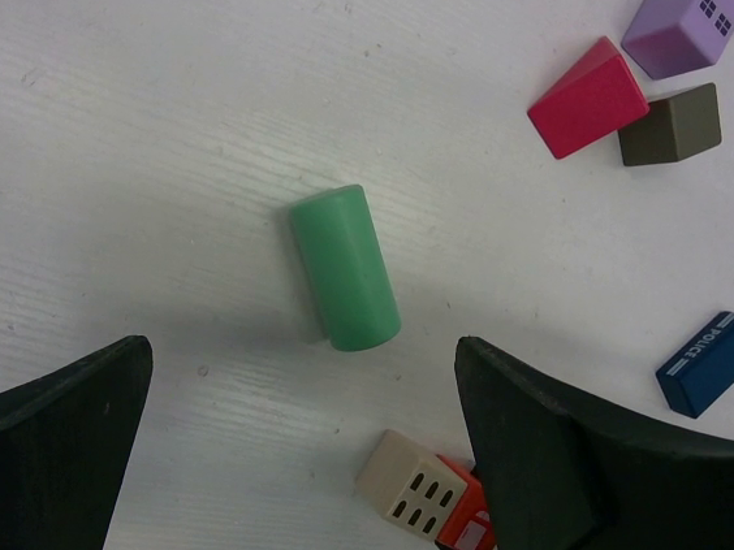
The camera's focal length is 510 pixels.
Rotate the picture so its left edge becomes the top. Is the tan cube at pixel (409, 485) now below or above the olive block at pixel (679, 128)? Above
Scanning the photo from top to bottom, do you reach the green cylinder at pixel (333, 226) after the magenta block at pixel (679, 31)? Yes
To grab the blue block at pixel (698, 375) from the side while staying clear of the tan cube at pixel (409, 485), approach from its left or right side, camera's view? Right
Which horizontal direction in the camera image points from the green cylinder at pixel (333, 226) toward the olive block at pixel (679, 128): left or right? Right
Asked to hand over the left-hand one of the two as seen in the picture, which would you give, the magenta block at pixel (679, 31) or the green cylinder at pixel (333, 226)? The green cylinder
